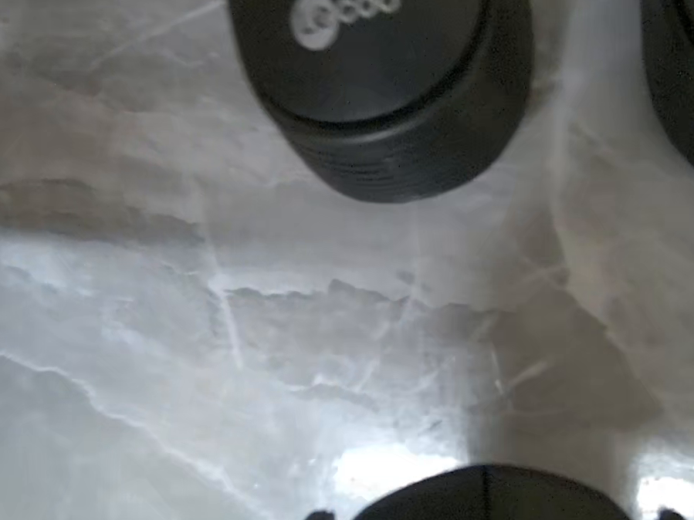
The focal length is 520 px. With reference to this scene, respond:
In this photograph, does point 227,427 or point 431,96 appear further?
point 227,427

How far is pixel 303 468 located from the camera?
15.6cm

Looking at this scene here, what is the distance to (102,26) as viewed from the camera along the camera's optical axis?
0.524 feet

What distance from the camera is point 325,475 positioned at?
15.3 centimetres

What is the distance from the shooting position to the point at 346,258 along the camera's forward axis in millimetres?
138

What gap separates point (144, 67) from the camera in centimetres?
15.6

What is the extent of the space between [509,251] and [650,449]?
0.055 meters

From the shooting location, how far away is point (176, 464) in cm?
17.6

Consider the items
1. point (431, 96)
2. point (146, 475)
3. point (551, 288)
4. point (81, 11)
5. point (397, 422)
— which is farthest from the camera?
point (146, 475)

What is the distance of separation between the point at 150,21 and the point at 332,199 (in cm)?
6.5

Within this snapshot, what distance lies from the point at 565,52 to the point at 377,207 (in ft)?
0.183

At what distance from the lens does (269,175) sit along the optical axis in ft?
0.473

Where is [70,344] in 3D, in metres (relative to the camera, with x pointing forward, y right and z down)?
(0.186, -0.079, 0.024)

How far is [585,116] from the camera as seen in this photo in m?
0.104

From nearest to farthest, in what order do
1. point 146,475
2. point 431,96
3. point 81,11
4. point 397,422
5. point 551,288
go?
point 431,96 < point 551,288 < point 397,422 < point 81,11 < point 146,475

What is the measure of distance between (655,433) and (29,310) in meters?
0.185

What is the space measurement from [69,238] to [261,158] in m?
0.069

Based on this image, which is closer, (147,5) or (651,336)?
(651,336)

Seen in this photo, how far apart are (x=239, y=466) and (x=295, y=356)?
0.039m

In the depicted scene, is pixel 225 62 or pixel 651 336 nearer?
pixel 651 336

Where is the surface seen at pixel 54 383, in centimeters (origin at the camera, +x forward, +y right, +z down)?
(19.2, -8.6, 3.6)

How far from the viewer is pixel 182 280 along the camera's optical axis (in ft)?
0.534

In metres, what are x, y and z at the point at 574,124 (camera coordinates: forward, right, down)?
(0.106, 0.050, -0.028)
